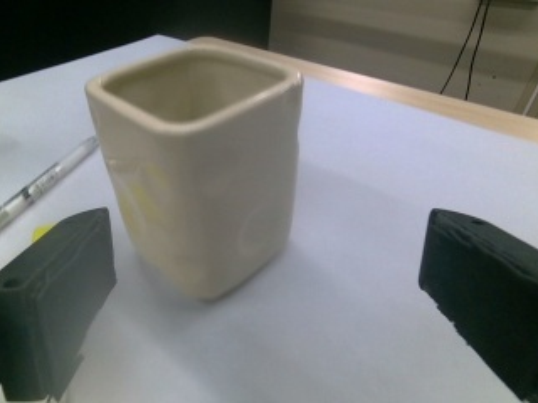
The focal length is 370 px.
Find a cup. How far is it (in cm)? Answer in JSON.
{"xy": [229, 188], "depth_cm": 15.2}
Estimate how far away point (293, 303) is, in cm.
19.5
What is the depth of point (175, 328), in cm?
18.6
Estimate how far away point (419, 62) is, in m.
1.328
